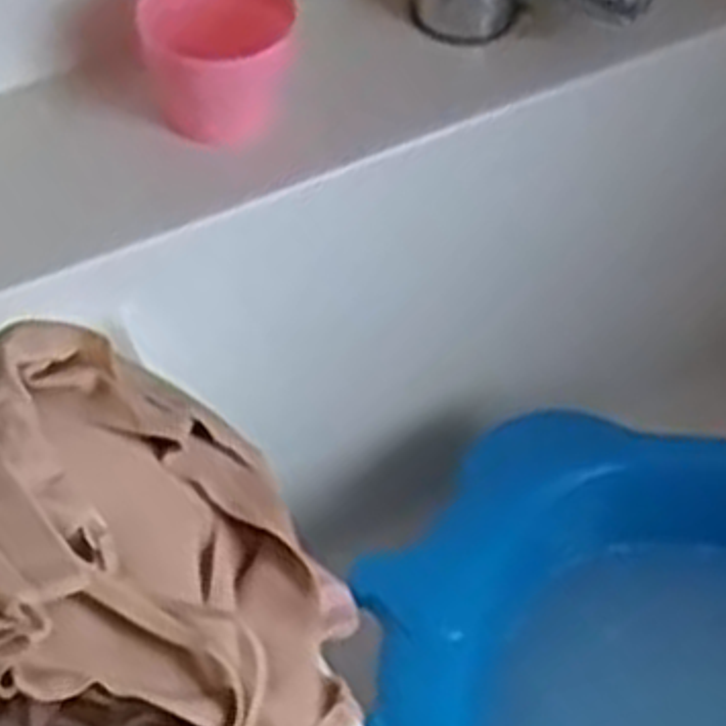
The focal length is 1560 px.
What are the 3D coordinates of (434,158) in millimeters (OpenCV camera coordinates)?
(37, -108, 856)

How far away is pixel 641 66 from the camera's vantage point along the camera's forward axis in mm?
799

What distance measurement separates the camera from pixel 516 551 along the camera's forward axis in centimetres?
69.6

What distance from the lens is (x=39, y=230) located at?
676 mm

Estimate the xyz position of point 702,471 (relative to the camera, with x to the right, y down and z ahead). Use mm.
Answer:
(155, 50, 729)

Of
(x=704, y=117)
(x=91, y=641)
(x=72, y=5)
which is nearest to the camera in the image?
(x=91, y=641)

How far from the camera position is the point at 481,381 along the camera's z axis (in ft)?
2.93

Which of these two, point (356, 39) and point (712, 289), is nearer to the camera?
point (356, 39)

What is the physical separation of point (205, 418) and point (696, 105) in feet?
1.26

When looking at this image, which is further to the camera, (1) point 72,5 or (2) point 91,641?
(1) point 72,5

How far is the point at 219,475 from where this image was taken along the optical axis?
49.7 centimetres

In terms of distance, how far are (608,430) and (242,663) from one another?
32.0cm

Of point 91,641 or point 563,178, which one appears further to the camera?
point 563,178

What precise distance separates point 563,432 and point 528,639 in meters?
0.11

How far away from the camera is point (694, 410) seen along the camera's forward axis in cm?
85.9

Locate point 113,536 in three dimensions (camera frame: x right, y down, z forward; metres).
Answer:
(-0.075, 0.052, 0.464)

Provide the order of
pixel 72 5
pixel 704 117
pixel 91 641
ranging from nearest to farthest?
pixel 91 641, pixel 72 5, pixel 704 117

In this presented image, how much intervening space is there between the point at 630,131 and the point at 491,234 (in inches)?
3.63

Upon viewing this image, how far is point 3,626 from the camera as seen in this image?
42.9 centimetres

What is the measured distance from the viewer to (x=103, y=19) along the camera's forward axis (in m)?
0.65

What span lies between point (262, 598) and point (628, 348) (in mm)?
418

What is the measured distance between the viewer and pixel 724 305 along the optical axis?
32.82 inches

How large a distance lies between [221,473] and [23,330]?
77 millimetres
